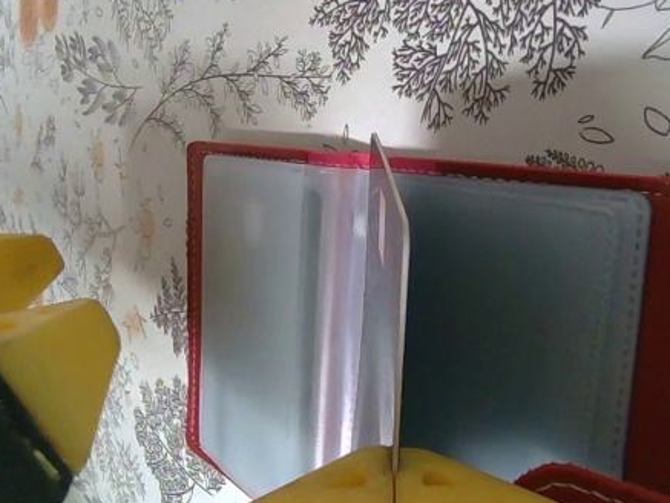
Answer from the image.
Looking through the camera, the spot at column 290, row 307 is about 6.1 inches away.
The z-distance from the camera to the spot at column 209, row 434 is 7.7 inches.
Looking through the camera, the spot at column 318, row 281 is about 5.8 inches away.
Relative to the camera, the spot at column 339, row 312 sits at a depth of 5.6 inches.
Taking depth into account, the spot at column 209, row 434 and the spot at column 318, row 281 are 3.2 inches apart.
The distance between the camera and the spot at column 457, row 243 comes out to 4.4 inches.
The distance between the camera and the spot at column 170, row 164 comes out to 8.8 inches.
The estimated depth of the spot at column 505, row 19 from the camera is 4.3 inches.
